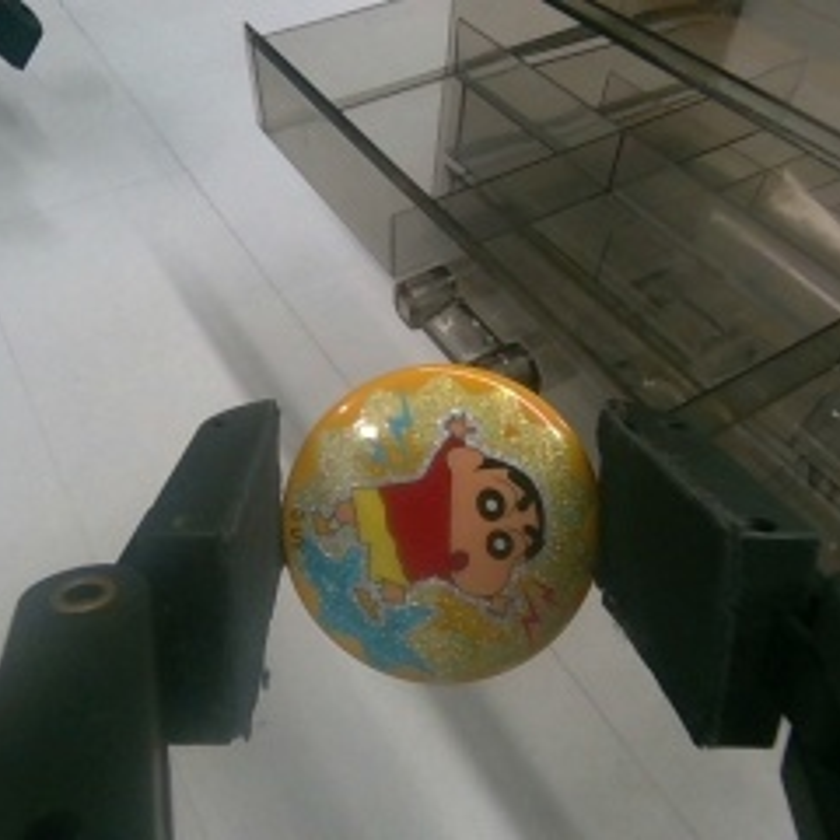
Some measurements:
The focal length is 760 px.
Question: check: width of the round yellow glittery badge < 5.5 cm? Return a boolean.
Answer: true

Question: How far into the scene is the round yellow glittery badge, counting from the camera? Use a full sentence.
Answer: Seen from the camera, the round yellow glittery badge lies at a depth of 8.5 cm.

